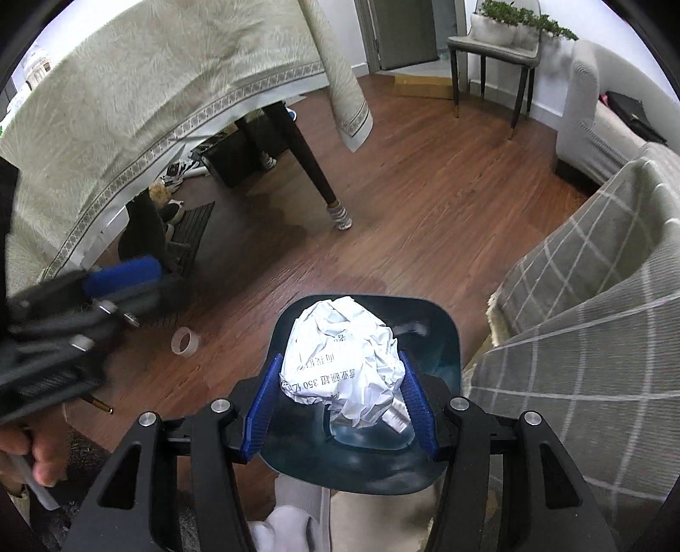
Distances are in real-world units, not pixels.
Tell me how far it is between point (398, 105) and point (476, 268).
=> about 1.094m
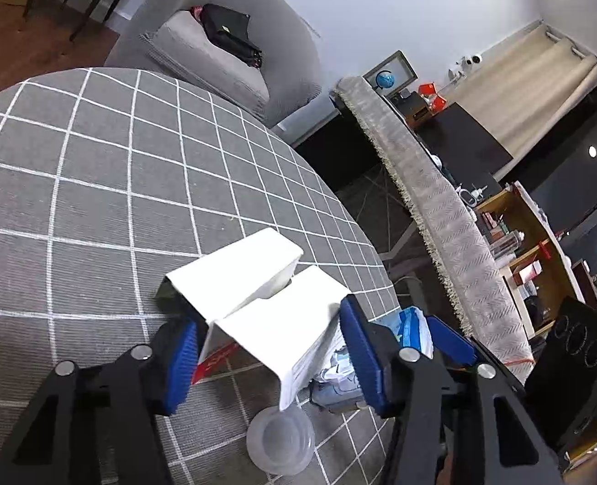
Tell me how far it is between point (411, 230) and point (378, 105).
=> about 0.641m
